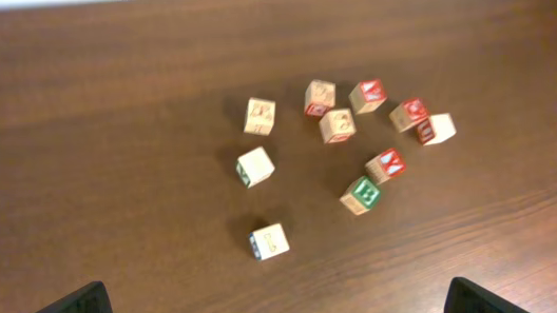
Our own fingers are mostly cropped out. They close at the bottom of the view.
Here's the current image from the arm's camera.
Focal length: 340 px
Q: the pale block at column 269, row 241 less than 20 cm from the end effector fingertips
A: No.
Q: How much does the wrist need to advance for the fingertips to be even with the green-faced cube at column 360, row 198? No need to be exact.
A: ~27 cm.
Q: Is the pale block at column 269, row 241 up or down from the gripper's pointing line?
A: Down.
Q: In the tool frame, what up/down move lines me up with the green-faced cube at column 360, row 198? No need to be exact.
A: Down by 12 cm.
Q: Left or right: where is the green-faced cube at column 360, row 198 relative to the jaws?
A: Right.
